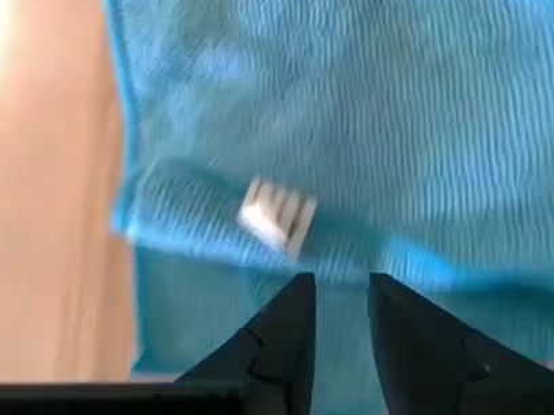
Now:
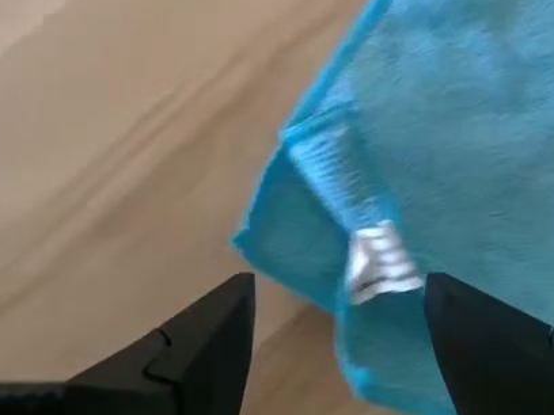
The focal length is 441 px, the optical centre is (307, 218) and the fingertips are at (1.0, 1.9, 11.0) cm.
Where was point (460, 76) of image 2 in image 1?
[227, 94]
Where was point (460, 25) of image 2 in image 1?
[194, 58]
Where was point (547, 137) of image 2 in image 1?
[337, 77]
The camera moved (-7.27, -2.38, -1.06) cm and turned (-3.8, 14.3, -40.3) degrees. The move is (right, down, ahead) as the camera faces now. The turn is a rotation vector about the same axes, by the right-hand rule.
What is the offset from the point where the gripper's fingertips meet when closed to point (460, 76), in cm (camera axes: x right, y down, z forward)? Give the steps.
Match in image 1: (227, 94)
Lens distortion: small
Without the rotation = (227, 94) rotated by (3.8, -14.3, 40.3) degrees = (233, -6)
Parallax in x = 233 − 460 = -227 px
Pixels from centre = 233 − 307 = -74 px
Depth = (focal length × move right − pixels from centre × move ahead) ÷ parallax = (441 × (-7.27) − (-74) × (-1.06)) ÷ (-227) = (-3206.07 − 78.44) ÷ (-227) = -3284.51 ÷ (-227) = 14.5 cm
Right of the camera = (x − centre x) × depth ÷ focal length = (460 − 307) × 14.5 ÷ 441 = 5.0 cm
Down from the camera = (y − centre y) × depth ÷ focal length = (76 − 218) × 14.5 ÷ 441 = -4.7 cm
From the fingertips = (right, down, depth) − fingertips = (5.0, -4.7, 14.5) − (1.0, 1.9, 11.0) = (4.0, -6.6, 3.5) cm
Would the fingertips close on that exact spot? no
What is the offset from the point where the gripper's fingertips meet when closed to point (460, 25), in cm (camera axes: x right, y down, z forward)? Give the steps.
Match in image 1: (194, 58)
Lens distortion: small
Without the rotation = (194, 58) rotated by (3.8, -14.3, 40.3) degrees = (231, -63)
Parallax in x = 231 − 460 = -229 px
Pixels from centre = 231 − 307 = -76 px
Depth = (focal length × move right − pixels from centre × move ahead) ÷ parallax = (441 × (-7.27) − (-76) × (-1.06)) ÷ (-229) = (-3206.07 − 80.56) ÷ (-229) = -3286.63 ÷ (-229) = 14.4 cm
Right of the camera = (x − centre x) × depth ÷ focal length = (460 − 307) × 14.4 ÷ 441 = 5.0 cm
Down from the camera = (y − centre y) × depth ÷ focal length = (25 − 218) × 14.4 ÷ 441 = -6.3 cm
From the fingertips = (right, down, depth) − fingertips = (5.0, -6.3, 14.4) − (1.0, 1.9, 11.0) = (4.0, -8.2, 3.4) cm
Would the fingertips close on that exact spot? no
